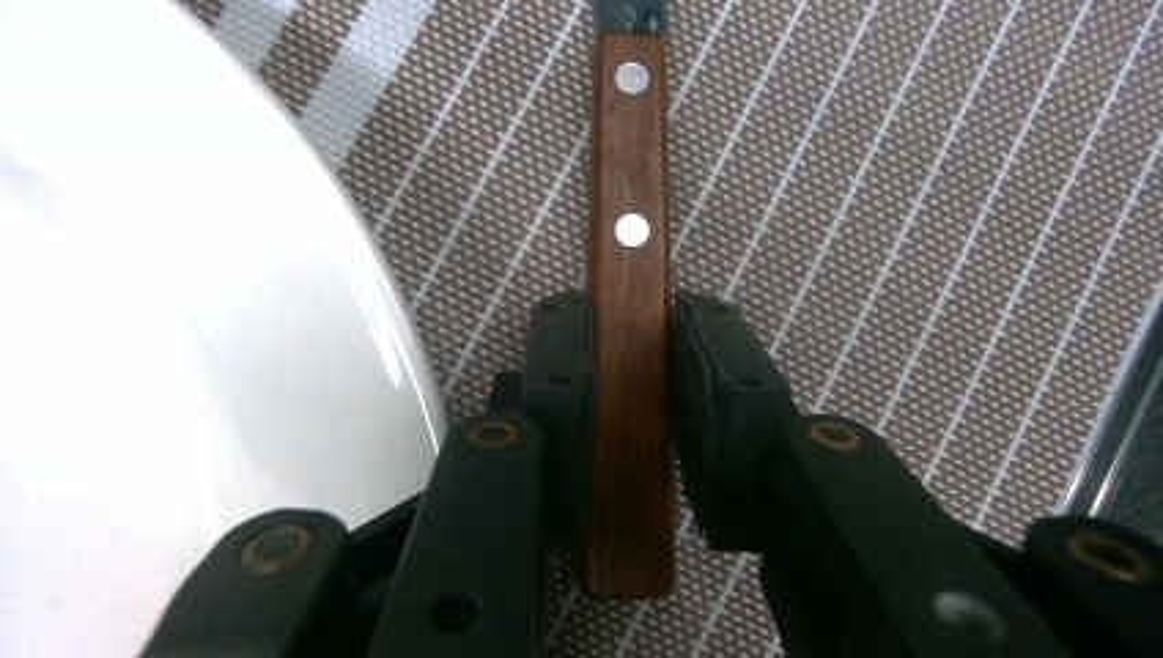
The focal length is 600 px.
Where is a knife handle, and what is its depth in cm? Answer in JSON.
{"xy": [626, 557], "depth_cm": 8.8}
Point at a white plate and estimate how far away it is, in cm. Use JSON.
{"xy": [176, 434], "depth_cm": 9.6}
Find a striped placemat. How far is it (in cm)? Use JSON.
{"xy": [917, 141], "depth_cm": 12.0}
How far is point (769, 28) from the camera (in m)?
0.119
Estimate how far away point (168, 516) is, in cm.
9.6
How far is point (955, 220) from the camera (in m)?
0.120
